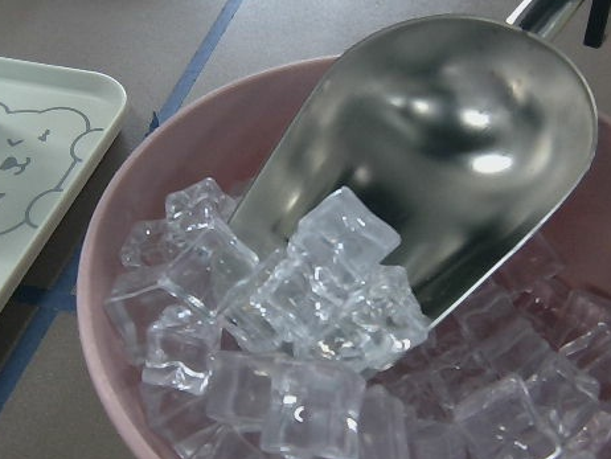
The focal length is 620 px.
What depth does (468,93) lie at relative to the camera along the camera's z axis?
208mm

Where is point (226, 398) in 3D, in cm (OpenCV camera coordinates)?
(-2.3, 4.9, 17.8)

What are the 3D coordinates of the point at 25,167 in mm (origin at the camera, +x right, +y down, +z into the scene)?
(-153, -34, 344)

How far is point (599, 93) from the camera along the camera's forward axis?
39.6 cm

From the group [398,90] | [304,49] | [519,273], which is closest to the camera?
[398,90]

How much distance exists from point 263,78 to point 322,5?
238 millimetres

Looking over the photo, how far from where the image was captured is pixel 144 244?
0.700 feet

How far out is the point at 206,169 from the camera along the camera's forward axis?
247 millimetres

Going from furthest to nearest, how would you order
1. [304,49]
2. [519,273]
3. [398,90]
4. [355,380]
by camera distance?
[304,49], [519,273], [398,90], [355,380]

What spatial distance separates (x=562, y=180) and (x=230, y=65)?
0.27 meters

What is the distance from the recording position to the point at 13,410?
252mm

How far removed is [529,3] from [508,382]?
0.14 m

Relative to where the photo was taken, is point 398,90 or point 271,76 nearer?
point 398,90

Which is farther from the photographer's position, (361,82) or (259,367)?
(361,82)

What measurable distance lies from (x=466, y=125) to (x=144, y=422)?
13.7 centimetres

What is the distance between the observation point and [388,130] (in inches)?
8.26

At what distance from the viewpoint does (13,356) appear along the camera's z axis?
0.27 meters

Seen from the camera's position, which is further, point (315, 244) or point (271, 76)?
point (271, 76)

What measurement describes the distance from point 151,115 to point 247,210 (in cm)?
18.5

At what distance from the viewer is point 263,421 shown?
0.572ft

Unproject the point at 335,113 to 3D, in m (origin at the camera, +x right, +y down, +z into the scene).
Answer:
(0.010, -0.040, 0.216)

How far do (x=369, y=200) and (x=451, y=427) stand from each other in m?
0.08

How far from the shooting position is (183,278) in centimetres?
19.9
